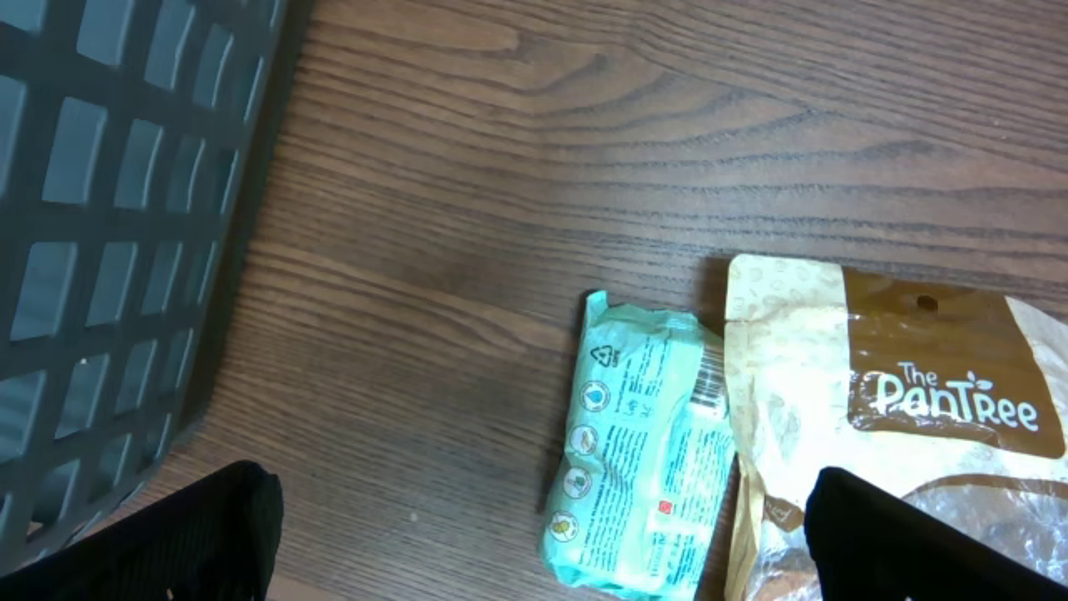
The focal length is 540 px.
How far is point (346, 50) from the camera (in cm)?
24.6
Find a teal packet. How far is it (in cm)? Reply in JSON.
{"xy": [639, 486], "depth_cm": 22.6}
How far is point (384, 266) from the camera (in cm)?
25.3
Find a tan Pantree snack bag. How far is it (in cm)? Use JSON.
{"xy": [898, 376], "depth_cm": 19.3}
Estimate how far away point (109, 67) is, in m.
0.13
